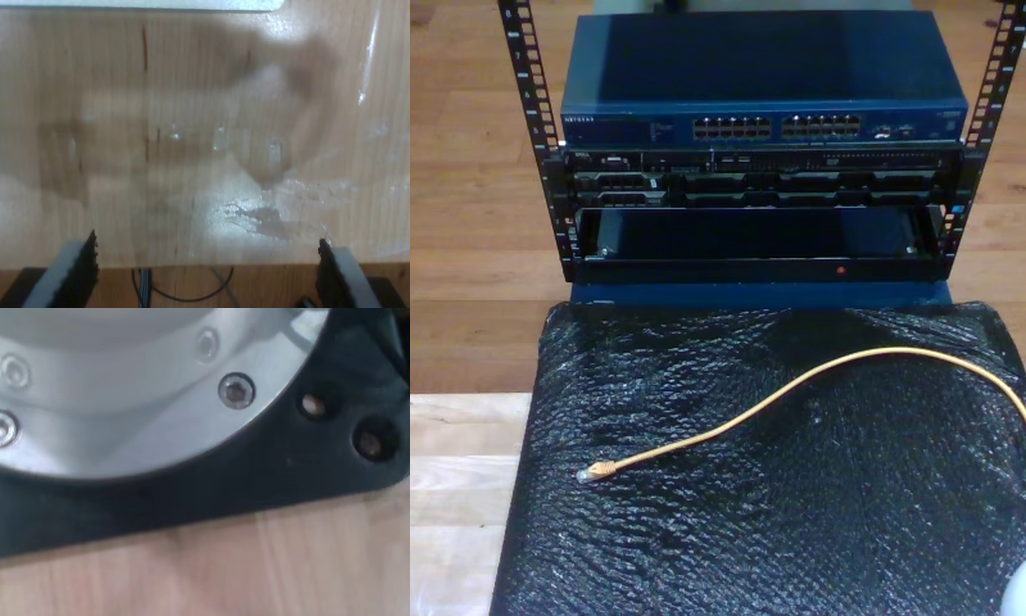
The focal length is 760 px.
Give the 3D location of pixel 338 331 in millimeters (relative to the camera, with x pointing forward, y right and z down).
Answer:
(199, 35, -34)

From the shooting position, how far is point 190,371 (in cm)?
17.2

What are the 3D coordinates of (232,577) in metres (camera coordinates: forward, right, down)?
(0.187, 0.007, 0.029)

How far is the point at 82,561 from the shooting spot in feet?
0.602

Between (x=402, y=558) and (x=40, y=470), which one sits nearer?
(x=40, y=470)

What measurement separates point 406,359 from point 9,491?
4.15 inches

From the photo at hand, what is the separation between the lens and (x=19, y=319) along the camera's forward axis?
0.140 meters

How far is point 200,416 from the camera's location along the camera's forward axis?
178 mm

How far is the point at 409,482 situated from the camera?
0.198 metres

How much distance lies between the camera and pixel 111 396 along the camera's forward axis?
0.168 metres

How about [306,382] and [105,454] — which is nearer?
[105,454]

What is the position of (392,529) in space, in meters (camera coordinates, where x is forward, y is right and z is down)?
(0.195, 0.048, 0.017)

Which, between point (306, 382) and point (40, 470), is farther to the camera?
point (306, 382)

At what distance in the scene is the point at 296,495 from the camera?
189mm

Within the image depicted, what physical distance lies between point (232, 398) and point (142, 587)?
0.050 m

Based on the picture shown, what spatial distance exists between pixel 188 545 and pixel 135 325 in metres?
0.064

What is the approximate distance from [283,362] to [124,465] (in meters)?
0.045

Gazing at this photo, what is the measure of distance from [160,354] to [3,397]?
1.54 inches

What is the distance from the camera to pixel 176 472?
0.612ft

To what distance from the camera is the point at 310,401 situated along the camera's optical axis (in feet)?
0.644

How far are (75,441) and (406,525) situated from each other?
3.41 inches
